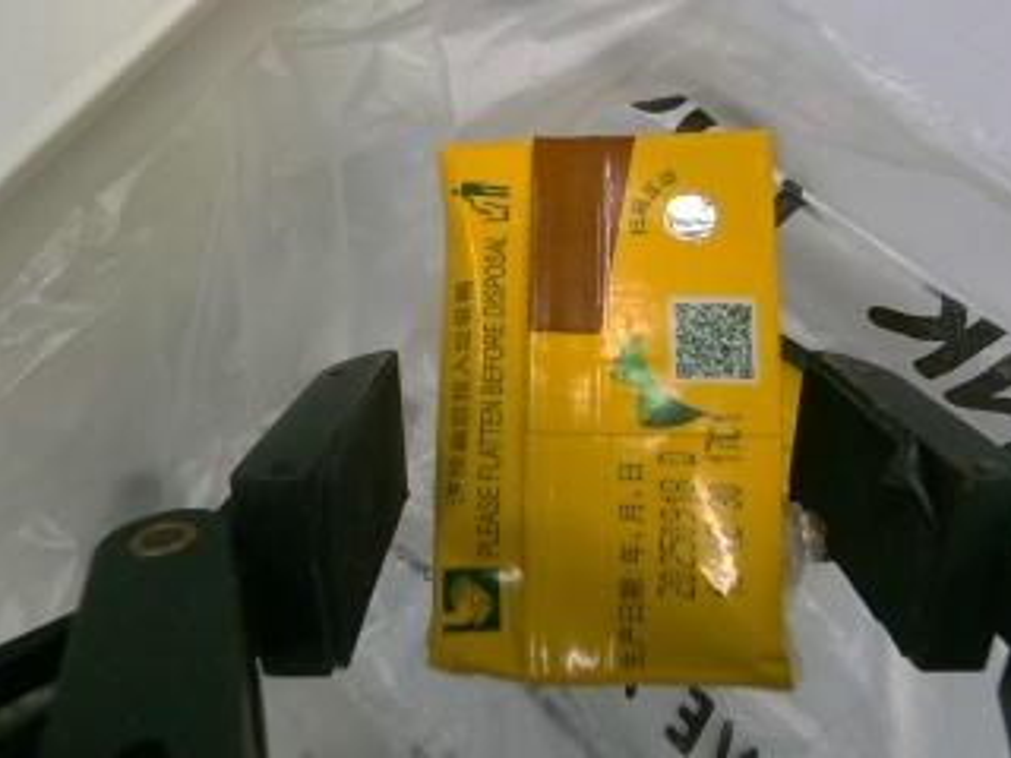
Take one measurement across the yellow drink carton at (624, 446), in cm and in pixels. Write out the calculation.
Actual span ~ 6.2 cm
Endpoints: (618, 682), (632, 136)
Apparent span = sqrt((632 - 618)**2 + (682 - 136)**2) = 546 px
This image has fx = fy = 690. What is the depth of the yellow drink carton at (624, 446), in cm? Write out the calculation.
Depth = focal length * actual span / apparent span = 690 * 6.2 / 546 = 7.8 cm
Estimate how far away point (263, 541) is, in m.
0.07
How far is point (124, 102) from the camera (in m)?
0.12
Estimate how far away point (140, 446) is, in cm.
15.8
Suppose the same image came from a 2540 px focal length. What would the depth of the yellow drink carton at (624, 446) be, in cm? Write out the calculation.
Depth = focal length * actual span / apparent span = 2540 * 6.2 / 546 = 28.8 cm
